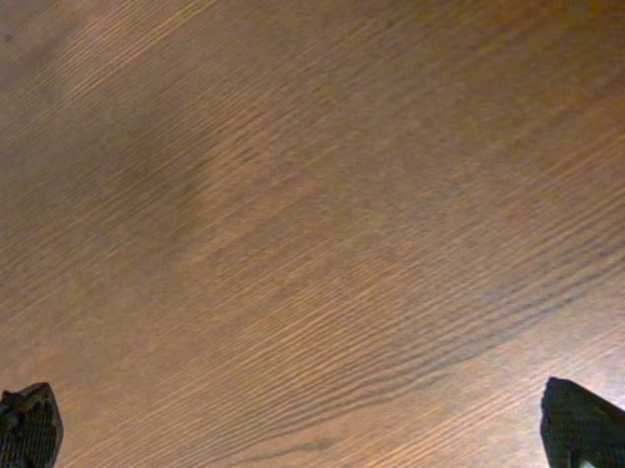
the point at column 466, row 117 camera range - 11.3 in
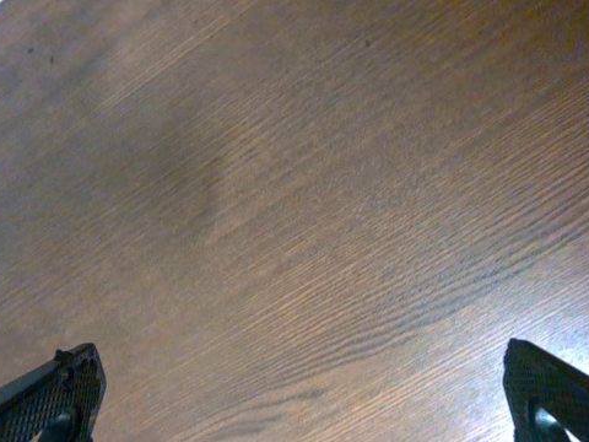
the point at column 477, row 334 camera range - 10.5 in
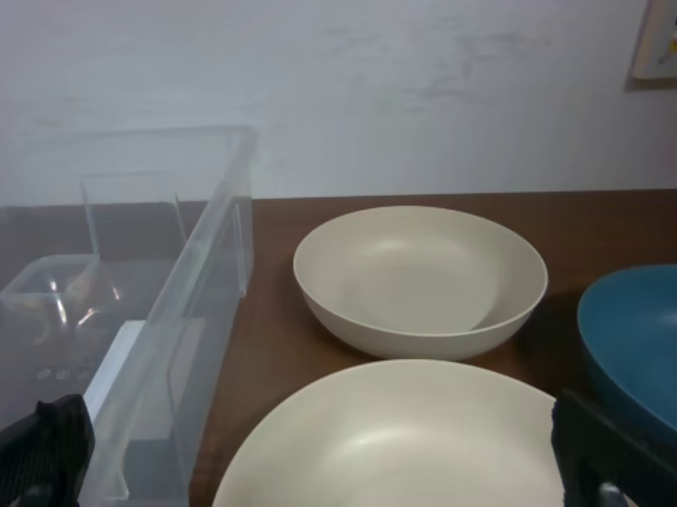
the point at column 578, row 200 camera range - 23.4 in
